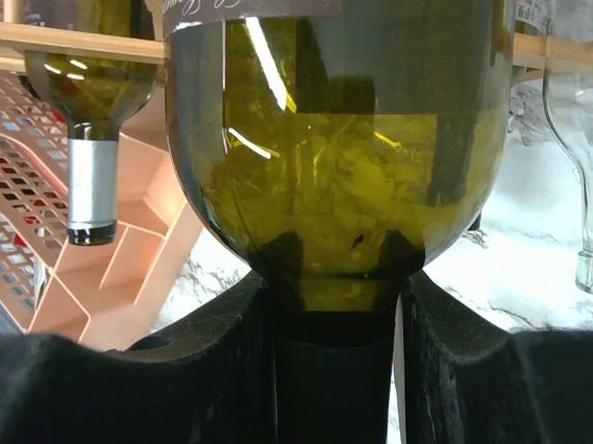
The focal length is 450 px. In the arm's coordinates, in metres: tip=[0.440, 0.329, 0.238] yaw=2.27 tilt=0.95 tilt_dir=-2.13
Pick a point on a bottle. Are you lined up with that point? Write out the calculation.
Bottle: pixel (98, 90)
Where the gripper would land, going straight down: (468, 222)
Error right in the image ≈ -0.188 m
Error up in the image ≈ 0.087 m
Image right, in the arm's axes = (cos(yaw), sin(yaw)) = (cos(2.27), sin(2.27)) = (-0.644, 0.765)
Image up, in the arm's axes = (-sin(yaw), cos(yaw)) = (-0.765, -0.644)
Move = error right × image right + error up × image up = -0.188 × (-0.644, 0.765) + 0.087 × (-0.765, -0.644) = (0.055, -0.200) m
Target = tip + move = (0.440, 0.329) + (0.055, -0.200) = (0.495, 0.129) m
Distance to move = √(0.055² + (-0.200)²) = 0.207 m
Lined up (within 0.02 m)? 0.207 ≥ 0.02, so no
